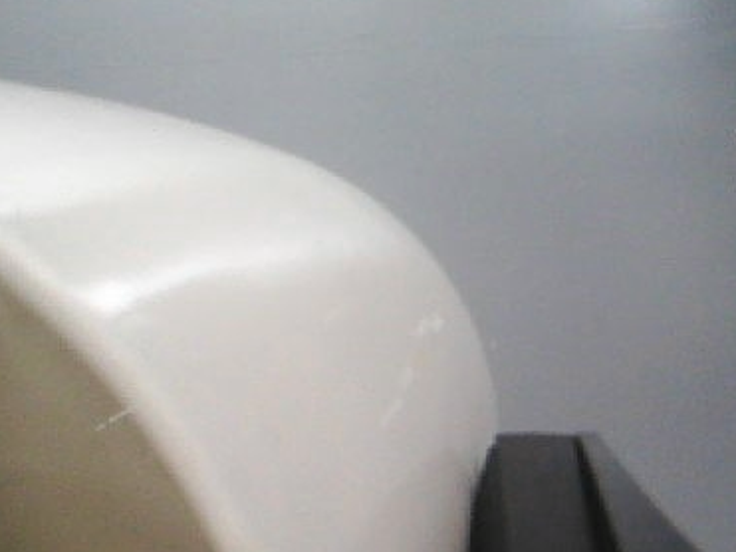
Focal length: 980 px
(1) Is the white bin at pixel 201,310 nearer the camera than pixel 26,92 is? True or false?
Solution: True.
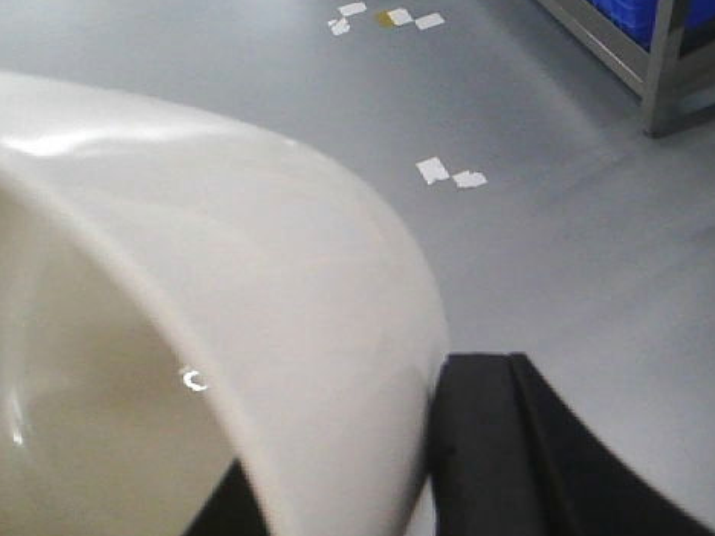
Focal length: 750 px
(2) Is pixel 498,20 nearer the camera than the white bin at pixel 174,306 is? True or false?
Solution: False.
